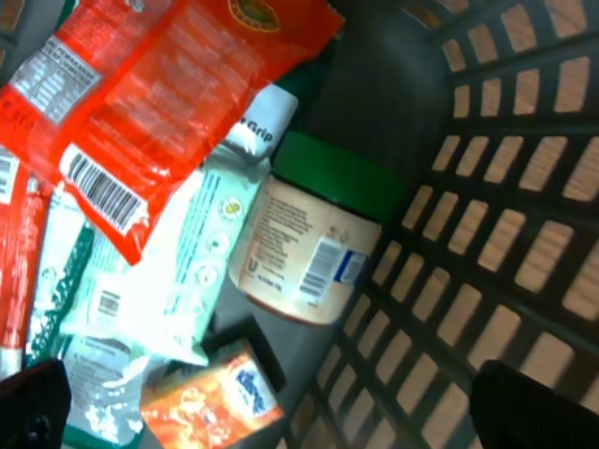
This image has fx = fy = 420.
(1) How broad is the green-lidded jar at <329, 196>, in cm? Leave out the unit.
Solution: 6.1
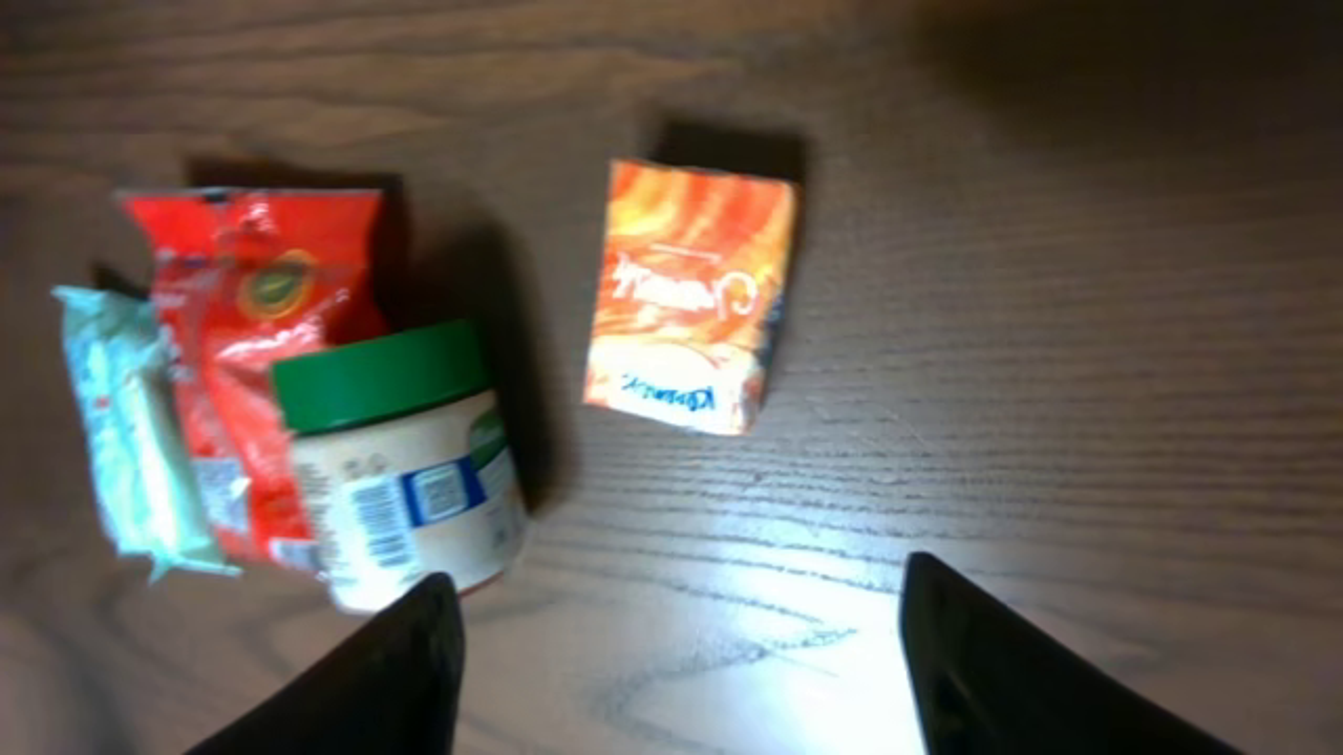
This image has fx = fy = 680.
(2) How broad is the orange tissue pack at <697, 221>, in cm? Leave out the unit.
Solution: 5.2
